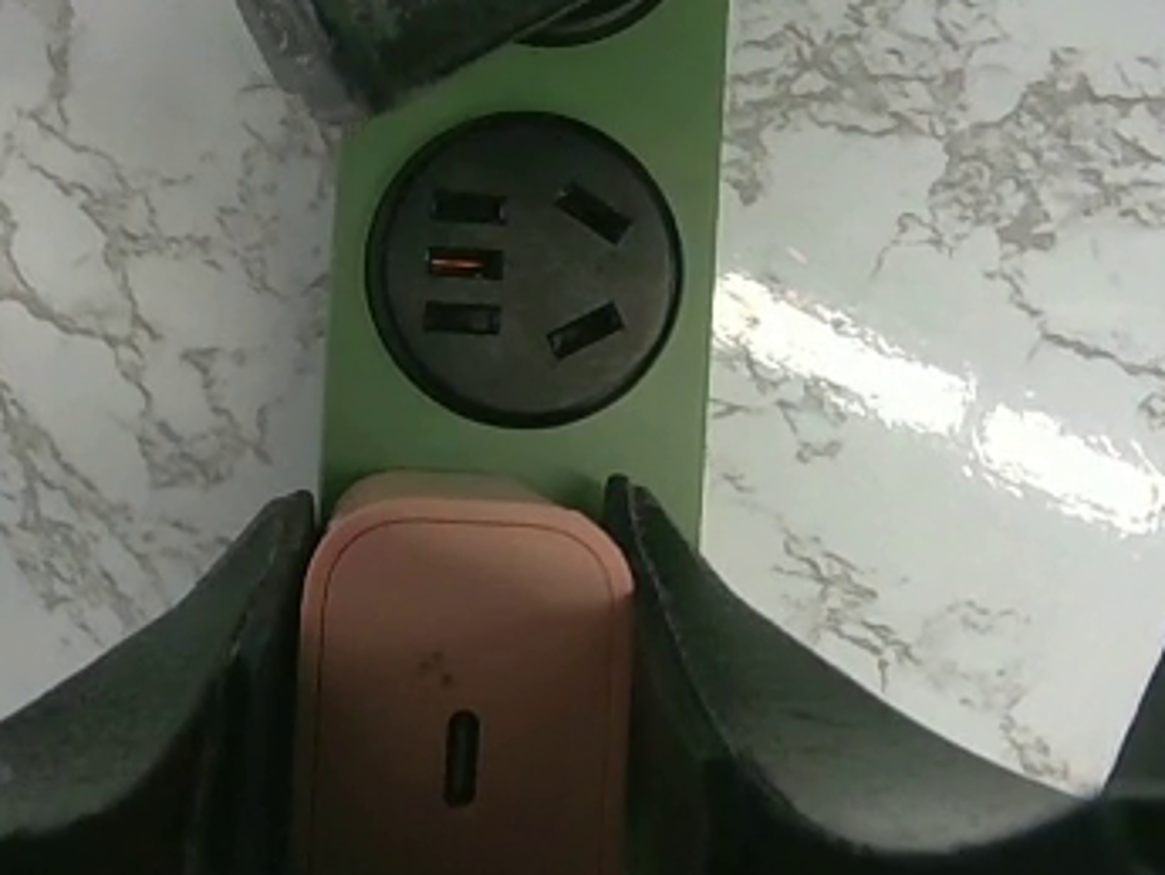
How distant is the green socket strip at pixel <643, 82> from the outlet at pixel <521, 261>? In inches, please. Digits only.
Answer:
1.0
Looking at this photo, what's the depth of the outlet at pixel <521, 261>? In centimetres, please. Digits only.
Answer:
15.3
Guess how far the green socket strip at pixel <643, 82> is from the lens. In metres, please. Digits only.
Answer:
0.156
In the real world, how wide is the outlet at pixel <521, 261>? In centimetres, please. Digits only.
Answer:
3.6
